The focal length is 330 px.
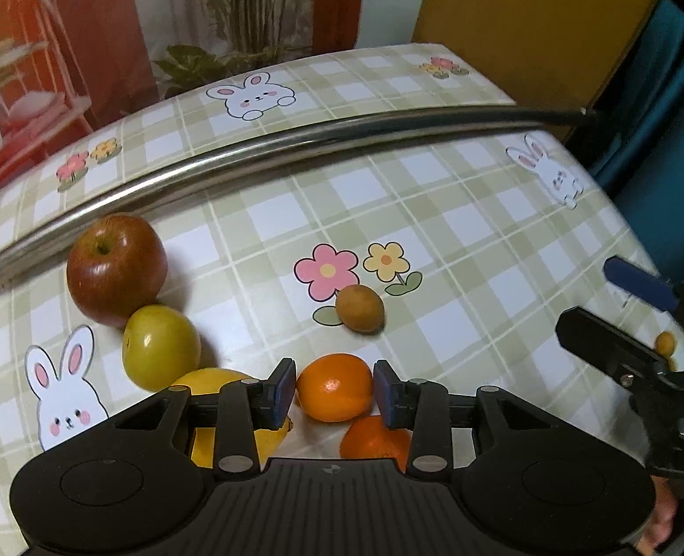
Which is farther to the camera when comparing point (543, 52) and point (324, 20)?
point (324, 20)

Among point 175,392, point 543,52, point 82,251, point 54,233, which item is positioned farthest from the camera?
point 543,52

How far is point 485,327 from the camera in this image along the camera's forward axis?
208 millimetres

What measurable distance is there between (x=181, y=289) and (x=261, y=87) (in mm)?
235

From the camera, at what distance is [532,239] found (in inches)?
9.75

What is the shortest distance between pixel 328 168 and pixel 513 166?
0.188m

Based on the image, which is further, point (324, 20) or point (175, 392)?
point (324, 20)

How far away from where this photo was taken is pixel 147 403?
0.259 feet

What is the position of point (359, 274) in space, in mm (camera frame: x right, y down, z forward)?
(12, -3, 215)

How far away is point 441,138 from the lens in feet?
0.938

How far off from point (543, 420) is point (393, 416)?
5.0 cm

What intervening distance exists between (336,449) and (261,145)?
207mm

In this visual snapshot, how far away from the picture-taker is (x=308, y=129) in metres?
0.231

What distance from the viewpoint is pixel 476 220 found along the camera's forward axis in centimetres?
24.7

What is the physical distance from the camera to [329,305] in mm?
203

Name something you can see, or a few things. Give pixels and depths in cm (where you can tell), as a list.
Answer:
- small brown fruit (361, 314): 18.3 cm
- yellow-green fruit (160, 346): 13.9 cm
- blue curtain (647, 124)
- small orange (334, 386): 15.0 cm
- red apple (116, 267): 14.2 cm
- long metal rod (295, 141): 22.8 cm

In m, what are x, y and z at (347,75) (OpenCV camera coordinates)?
(0.007, -0.231, 0.324)

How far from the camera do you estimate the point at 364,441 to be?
0.145 m
